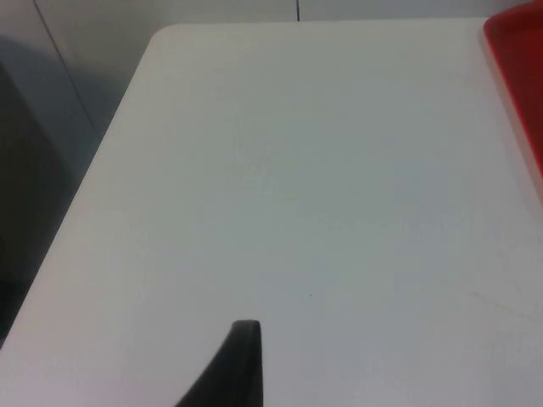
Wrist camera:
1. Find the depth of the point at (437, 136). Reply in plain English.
I'd estimate 577 mm.
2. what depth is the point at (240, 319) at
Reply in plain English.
I'd say 452 mm.
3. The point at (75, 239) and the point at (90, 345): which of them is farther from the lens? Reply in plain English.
Probably the point at (75, 239).
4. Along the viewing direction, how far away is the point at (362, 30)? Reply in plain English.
The camera is 724 mm from the point at (362, 30).
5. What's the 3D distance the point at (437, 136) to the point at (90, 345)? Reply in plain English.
I'd say 411 mm.
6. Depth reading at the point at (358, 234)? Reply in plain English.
Estimated at 500 mm.
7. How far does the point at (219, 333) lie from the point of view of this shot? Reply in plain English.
About 444 mm.
